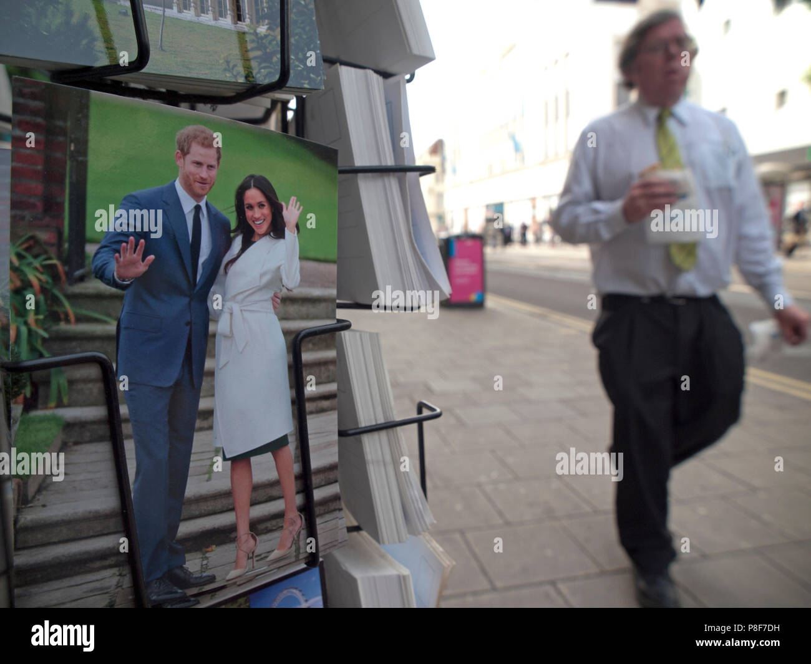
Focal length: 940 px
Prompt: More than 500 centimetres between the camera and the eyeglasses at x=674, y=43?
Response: no

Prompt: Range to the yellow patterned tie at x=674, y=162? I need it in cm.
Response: Maybe 240.8 centimetres.

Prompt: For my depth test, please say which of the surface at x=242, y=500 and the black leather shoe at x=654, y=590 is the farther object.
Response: That's the black leather shoe at x=654, y=590.

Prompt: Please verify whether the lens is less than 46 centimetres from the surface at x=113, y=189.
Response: no

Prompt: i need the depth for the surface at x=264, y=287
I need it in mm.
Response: That's 1232 millimetres.

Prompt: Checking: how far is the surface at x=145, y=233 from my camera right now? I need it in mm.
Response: Around 1163 millimetres.

